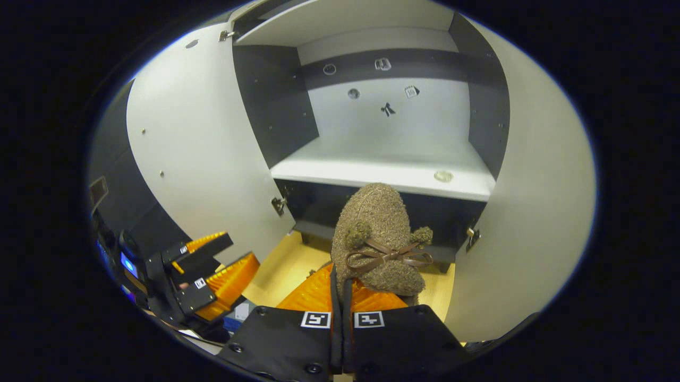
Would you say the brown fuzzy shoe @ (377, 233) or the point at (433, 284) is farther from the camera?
point at (433, 284)
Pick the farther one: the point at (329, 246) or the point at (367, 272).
point at (329, 246)
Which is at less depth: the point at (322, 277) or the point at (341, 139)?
point at (322, 277)
